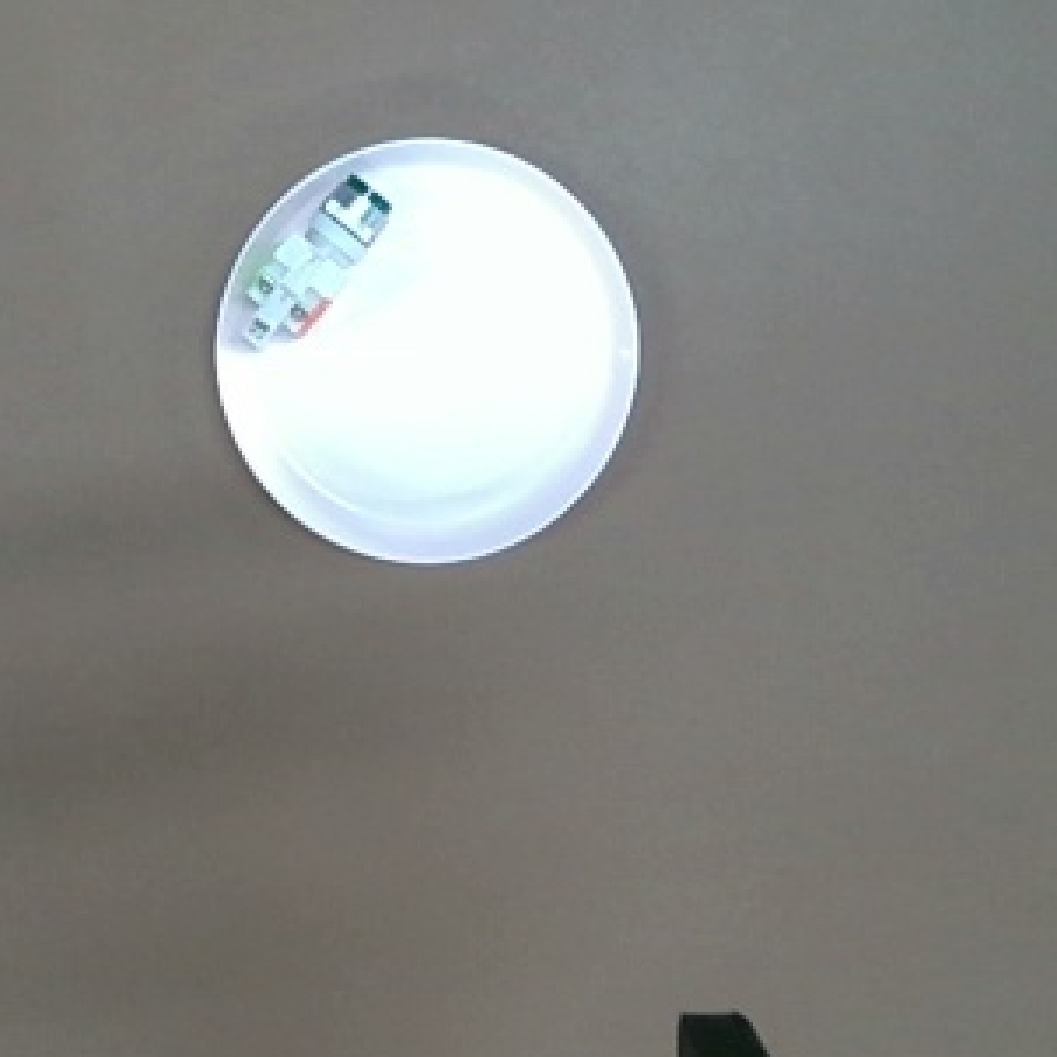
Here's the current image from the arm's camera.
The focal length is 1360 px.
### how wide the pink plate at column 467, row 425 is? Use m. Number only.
0.185

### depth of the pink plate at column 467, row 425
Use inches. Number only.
23.9

